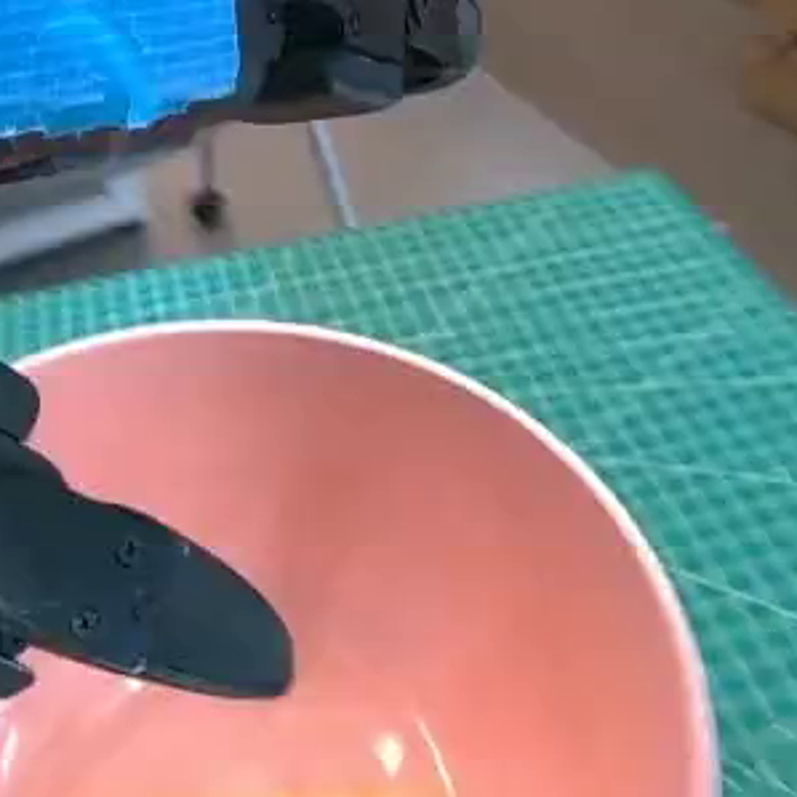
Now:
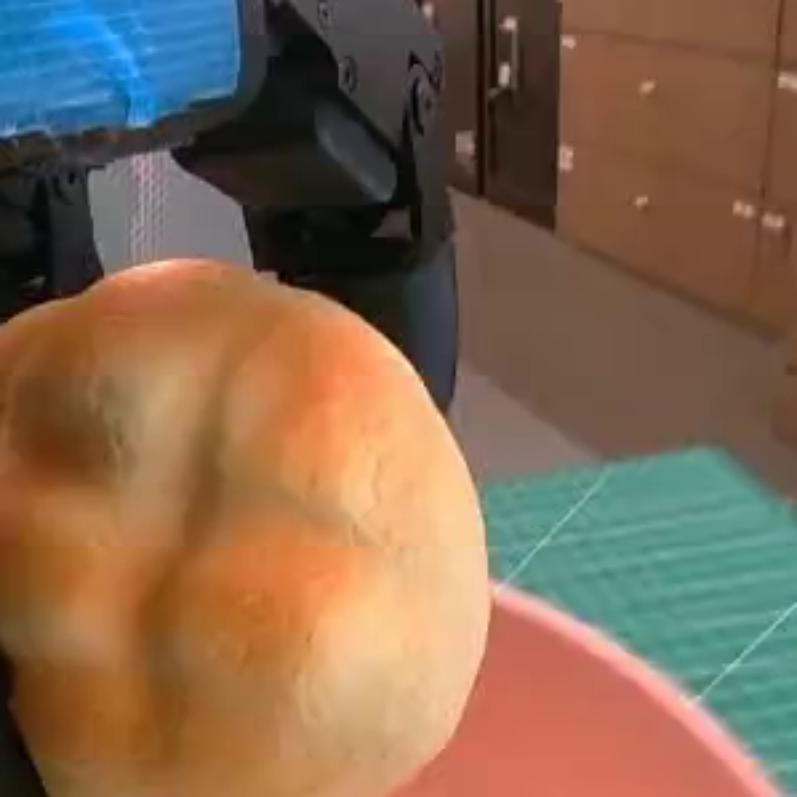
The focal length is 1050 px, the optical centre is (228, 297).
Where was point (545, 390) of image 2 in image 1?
[517, 62]
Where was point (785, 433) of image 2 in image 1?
[750, 100]
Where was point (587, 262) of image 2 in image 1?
out of view
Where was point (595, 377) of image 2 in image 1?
[568, 47]
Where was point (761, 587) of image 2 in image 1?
[682, 310]
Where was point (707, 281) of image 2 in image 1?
out of view
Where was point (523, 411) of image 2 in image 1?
[494, 85]
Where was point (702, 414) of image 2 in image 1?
[671, 83]
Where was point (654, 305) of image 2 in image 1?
out of view
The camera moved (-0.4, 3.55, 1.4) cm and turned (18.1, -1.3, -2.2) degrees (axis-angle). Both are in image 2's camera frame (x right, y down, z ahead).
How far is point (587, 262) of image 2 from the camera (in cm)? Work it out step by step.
Same point in image 1: out of view, so can't triangulate
Estimated depth ≈ 264.3 cm
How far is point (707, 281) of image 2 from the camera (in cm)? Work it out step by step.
Same point in image 1: out of view, so can't triangulate
Estimated depth ≈ 222.4 cm
